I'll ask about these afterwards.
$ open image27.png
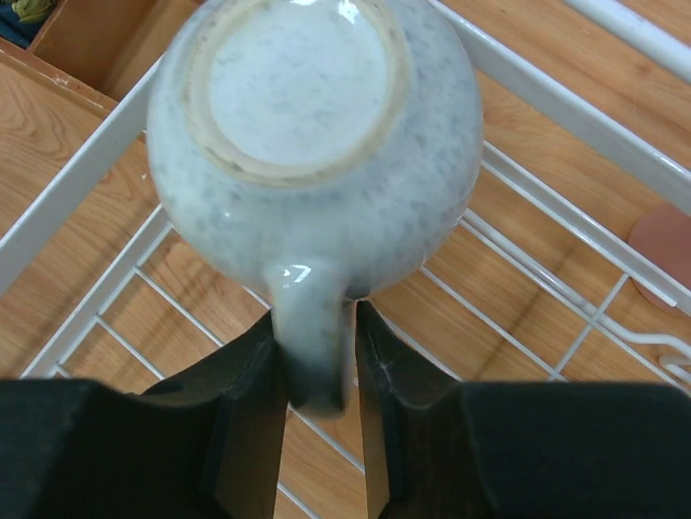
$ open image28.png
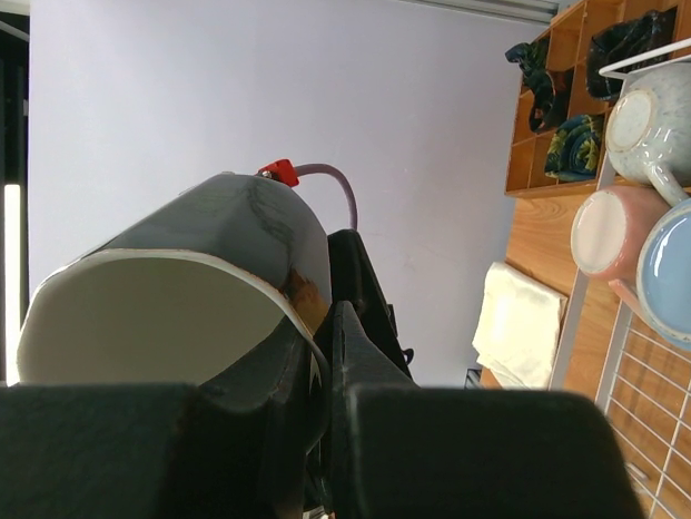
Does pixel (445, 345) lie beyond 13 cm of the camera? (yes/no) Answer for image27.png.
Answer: Yes.
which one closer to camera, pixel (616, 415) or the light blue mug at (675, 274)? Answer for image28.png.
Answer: light blue mug at (675, 274)
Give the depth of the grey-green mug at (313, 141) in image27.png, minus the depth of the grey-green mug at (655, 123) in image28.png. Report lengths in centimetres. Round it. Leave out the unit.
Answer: -23
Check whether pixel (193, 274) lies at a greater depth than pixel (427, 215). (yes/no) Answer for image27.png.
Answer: Yes.
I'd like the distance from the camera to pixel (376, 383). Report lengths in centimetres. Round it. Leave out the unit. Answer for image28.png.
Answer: 8
